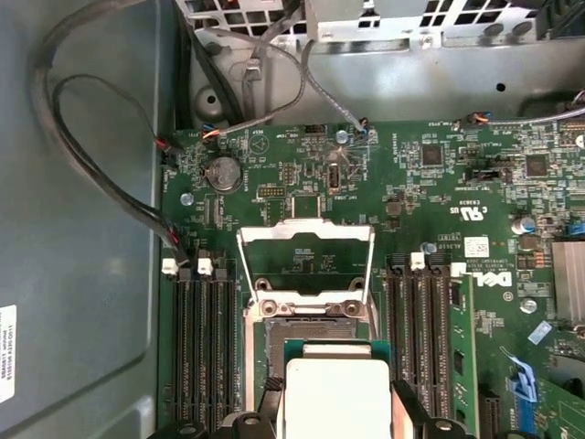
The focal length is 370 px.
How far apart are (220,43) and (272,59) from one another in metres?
0.036

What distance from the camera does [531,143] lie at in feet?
0.676

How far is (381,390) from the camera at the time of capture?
143mm

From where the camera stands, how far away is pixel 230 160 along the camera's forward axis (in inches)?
8.45

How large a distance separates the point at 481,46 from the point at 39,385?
288mm

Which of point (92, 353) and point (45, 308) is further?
point (92, 353)

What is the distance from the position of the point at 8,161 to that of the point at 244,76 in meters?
0.157

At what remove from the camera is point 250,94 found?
0.791ft

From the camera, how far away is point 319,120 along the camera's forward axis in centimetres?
23.1

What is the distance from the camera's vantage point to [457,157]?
20.9 cm

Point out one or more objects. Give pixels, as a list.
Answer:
- cpu cover [303,231]

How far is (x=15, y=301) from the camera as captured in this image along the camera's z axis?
4.69 inches

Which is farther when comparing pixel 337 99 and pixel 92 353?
pixel 337 99

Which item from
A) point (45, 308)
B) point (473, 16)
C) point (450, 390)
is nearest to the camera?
point (45, 308)

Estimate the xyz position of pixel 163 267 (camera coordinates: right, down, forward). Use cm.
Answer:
(-7.2, 2.5, 20.1)

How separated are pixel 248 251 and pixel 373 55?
14.8 centimetres

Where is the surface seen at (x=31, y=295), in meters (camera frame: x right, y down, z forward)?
(-0.091, 0.025, 0.125)

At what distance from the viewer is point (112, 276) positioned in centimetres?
17.5
